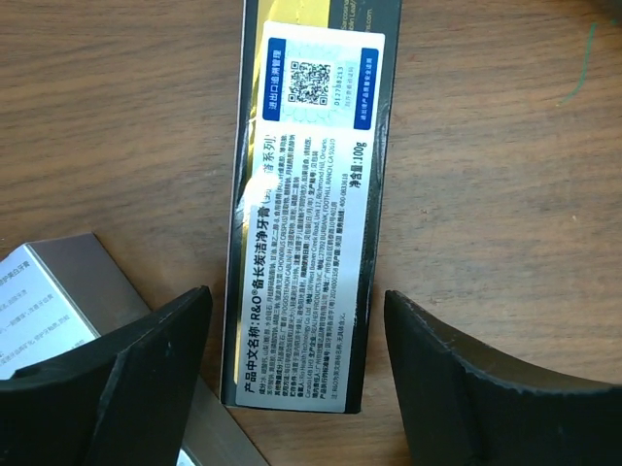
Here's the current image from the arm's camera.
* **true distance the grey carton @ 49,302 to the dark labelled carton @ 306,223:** 8.9 centimeters
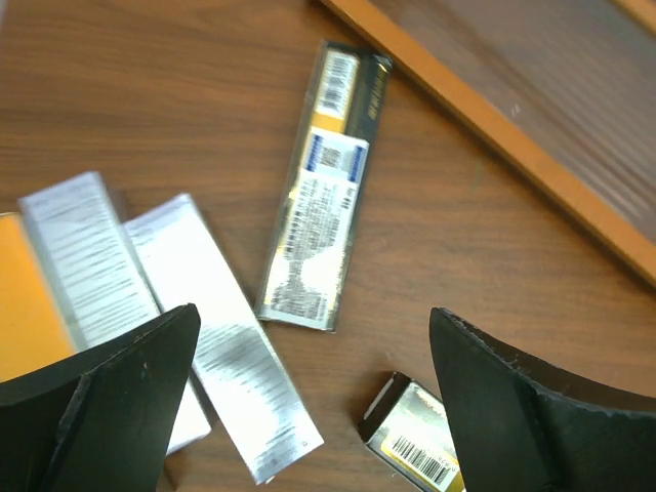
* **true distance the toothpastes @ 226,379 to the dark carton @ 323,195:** 12.1 centimeters
